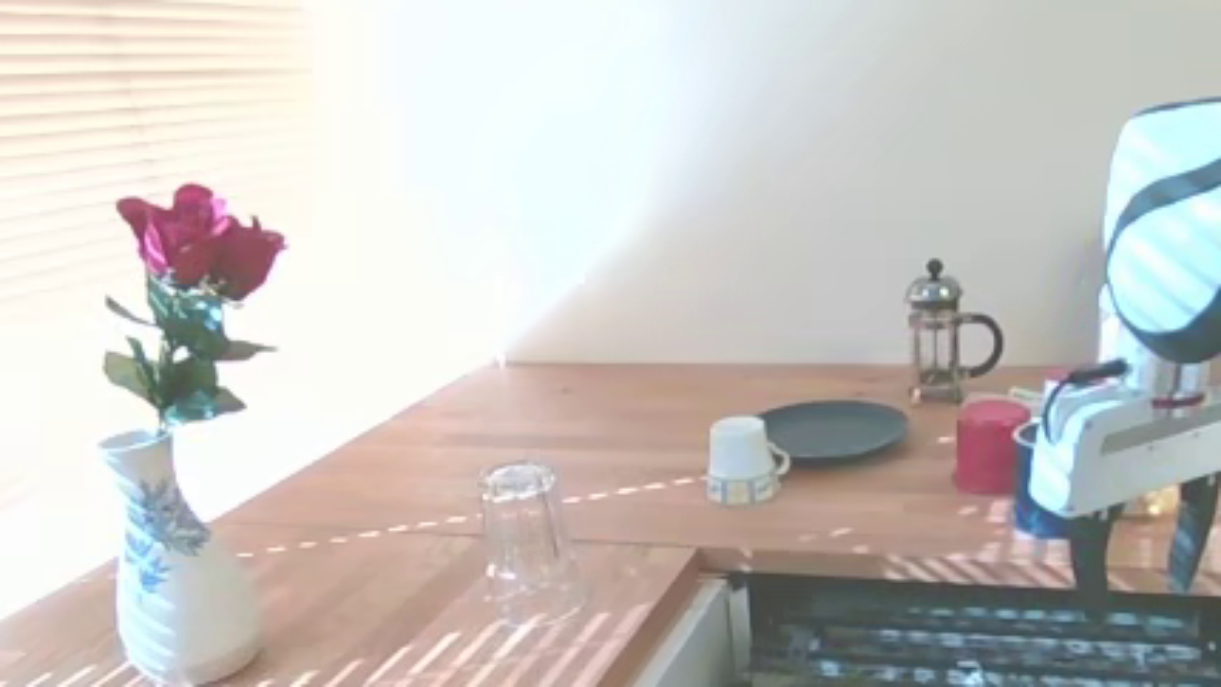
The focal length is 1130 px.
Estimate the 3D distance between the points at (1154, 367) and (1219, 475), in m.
0.14
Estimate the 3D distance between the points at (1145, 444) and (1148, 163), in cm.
18.3
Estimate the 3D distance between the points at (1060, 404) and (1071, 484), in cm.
5.3
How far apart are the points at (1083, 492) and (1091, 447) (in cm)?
3.1
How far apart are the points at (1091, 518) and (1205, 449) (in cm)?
10.1
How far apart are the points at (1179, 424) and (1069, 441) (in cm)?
10.2
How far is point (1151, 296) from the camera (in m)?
0.60
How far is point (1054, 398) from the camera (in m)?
0.73
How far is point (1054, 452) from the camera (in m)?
0.74
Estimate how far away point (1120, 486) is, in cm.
76.1
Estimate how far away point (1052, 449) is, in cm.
73.8
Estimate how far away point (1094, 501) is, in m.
0.75
